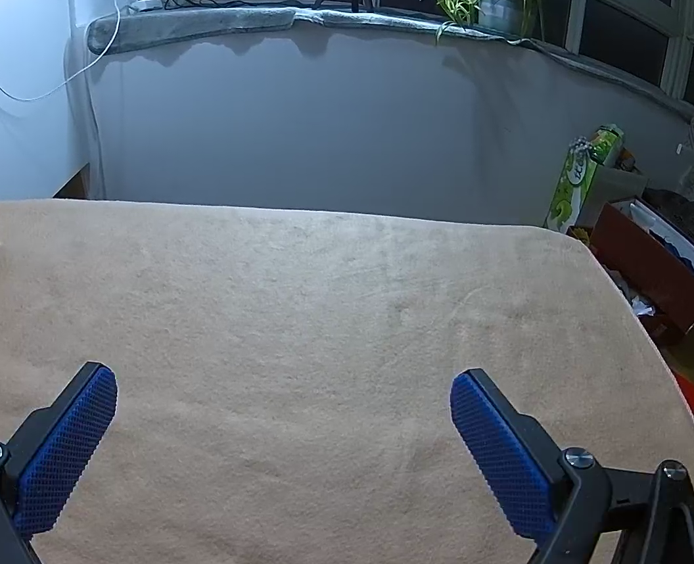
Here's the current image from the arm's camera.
Work out how far the point at (357, 182) is from the camera's viewpoint. Give it in inches. Answer: It's roughly 33.0 in from the lens.
How far from the camera would you say the point at (46, 475) is, in inches? Answer: Somewhere near 2.3 in.
I want to know how far the point at (357, 182) is from the point at (13, 184). Give it in inches. Answer: I'd say 26.5 in.
Compute the depth difference, the point at (13, 184) minus the point at (501, 269). Give it in inches. Answer: It's 4.5 in deeper.
If I'm looking through this camera, how far away is the point at (95, 510), in inches? Answer: Somewhere near 6.2 in.
Could you estimate how far the point at (85, 119) is from the camera, in inches? Answer: Roughly 26.5 in from the viewpoint.
What's the depth of the point at (558, 384) in this frame, in inches? Answer: About 10.7 in from the camera.
The point at (95, 510) and the point at (46, 475): distance, in inches? Answer: Around 5.8 in, point to point.
